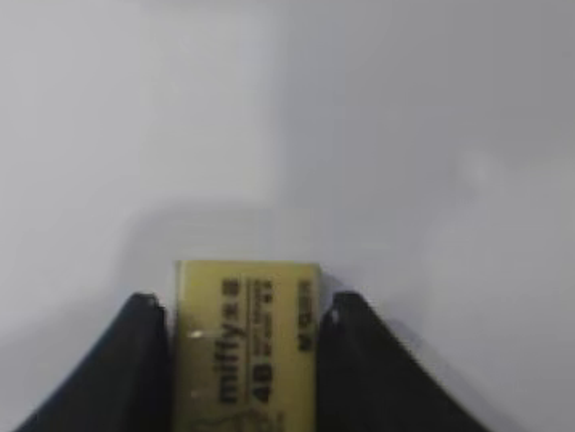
From where the picture was taken, point [145, 42] is about 0.129 m away.
From where the picture was taken, the small yellow rectangular eraser at pixel [244, 368] is about 0.110 m away.
From where the picture was taken, point [0, 211] is about 0.124 m away.
From where the picture was taken, point [456, 45] is about 0.136 m away.
From where the picture was taken, point [16, 135] is about 0.125 m away.
From where the picture was taken, point [227, 108] is about 0.130 m away.
The vector from point [410, 148] to point [456, 45] has a length of 0.020 m.
